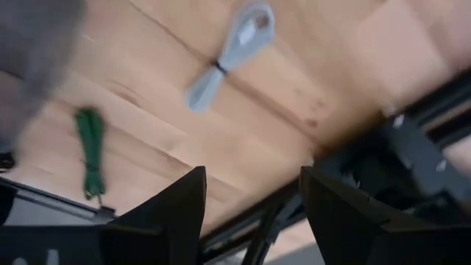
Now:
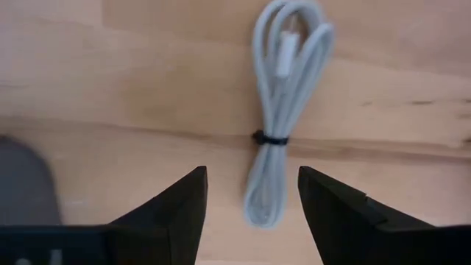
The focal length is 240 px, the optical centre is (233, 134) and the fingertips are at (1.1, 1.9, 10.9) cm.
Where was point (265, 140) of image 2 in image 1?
[215, 64]
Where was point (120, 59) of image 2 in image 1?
out of view
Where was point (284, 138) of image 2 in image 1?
[225, 69]
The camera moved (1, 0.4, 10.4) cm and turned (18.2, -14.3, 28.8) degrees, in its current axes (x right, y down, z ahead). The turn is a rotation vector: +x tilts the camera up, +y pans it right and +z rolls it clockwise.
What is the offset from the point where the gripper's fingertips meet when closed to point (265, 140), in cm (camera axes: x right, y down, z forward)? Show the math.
Same point in image 1: (215, 64)
Lens distortion: small
Corrected for the turn = (215, 64) rotated by (-18.2, 14.3, -28.8) degrees = (261, 141)
Disparity in x = 261 - 265 = -4 px, too small to triangulate
Depth by eye ≈ 13.3 cm
Right of the camera = (x - centre x) × depth / focal length = (265 - 233) × 13.3 / 240 = 1.8 cm
Down from the camera = (y - centre y) × depth / focal length = (140 - 134) × 13.3 / 240 = 0.3 cm
From the fingertips = (right, down, depth) - fingertips = (1.8, 0.3, 13.3) - (1.1, 1.9, 10.9) = (0.7, -1.6, 2.4) cm
Between the fingers? no
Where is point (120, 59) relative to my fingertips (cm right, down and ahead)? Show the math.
Same point in image 1: out of view, so can't triangulate
Depth by eye ≈ 11.9 cm
Right of the camera = (x - centre x) × depth / focal length = (120 - 233) × 11.9 / 240 = -5.6 cm
Down from the camera = (y - centre y) × depth / focal length = (59 - 134) × 11.9 / 240 = -3.7 cm
From the fingertips = (right, down, depth) - fingertips = (-5.6, -3.7, 11.9) - (1.1, 1.9, 10.9) = (-6.7, -5.6, 1.0) cm
Between the fingers? no
